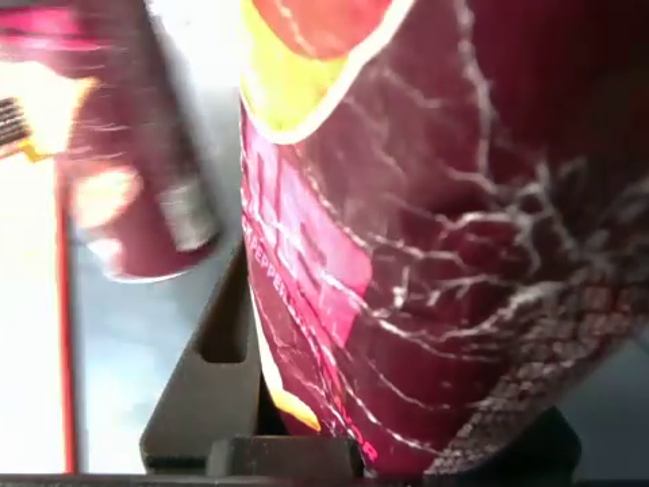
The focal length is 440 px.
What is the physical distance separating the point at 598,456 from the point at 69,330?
0.30m

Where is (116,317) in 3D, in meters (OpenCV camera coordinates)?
(-0.134, 0.048, 0.279)

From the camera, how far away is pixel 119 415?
23.4 cm

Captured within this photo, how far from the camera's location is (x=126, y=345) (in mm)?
263

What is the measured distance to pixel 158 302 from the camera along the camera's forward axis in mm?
284

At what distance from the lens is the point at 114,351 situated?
0.26m

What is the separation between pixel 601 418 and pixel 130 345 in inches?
10.32

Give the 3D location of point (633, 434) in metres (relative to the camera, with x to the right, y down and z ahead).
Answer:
(0.152, 0.094, 0.223)

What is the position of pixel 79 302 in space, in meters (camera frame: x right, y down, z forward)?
(-0.164, 0.039, 0.287)

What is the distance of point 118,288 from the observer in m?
0.29

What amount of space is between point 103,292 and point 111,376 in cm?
6.7

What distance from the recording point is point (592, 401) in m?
0.24

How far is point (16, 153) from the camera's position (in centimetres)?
62.9

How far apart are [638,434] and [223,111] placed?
38.5cm

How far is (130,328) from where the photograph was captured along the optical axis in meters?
0.27

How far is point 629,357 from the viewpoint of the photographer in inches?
9.73
